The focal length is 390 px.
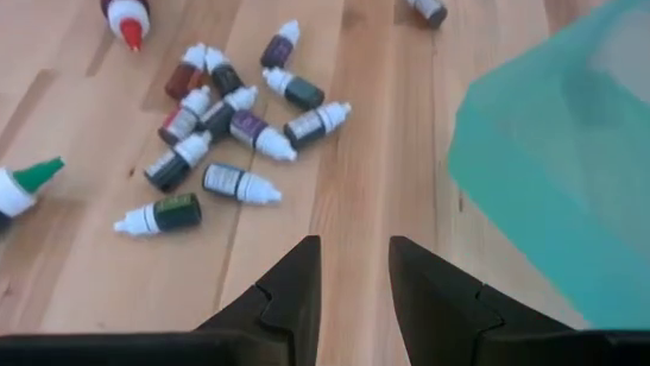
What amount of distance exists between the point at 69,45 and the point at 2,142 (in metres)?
0.093

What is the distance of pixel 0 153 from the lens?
0.831 ft

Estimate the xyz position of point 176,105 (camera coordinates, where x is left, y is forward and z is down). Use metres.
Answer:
(0.107, 0.276, -0.056)

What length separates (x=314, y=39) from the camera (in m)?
0.311

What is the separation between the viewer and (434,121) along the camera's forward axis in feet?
0.912

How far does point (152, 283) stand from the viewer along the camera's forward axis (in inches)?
8.60

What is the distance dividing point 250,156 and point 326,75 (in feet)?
0.292

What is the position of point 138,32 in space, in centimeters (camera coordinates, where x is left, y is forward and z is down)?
(13.8, 28.2, -11.1)

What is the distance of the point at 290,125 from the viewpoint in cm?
25.0

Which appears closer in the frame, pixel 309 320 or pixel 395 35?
pixel 309 320

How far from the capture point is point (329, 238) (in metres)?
0.235

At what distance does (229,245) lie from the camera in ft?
0.756

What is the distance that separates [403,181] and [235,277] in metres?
0.122

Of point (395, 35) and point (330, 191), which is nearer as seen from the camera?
point (330, 191)

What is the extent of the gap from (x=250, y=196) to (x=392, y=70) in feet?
0.496

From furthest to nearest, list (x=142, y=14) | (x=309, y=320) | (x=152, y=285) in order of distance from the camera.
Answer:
(x=142, y=14) > (x=152, y=285) > (x=309, y=320)

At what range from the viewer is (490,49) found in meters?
0.313

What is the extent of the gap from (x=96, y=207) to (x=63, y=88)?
10.8cm

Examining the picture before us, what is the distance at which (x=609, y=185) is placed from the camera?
258mm

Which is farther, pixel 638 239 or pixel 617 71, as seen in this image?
pixel 617 71

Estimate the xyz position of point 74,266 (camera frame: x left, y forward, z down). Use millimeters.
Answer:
(146, 221, 49)

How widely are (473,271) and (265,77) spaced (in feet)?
0.622

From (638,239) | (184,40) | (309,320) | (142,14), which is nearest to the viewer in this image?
(309,320)
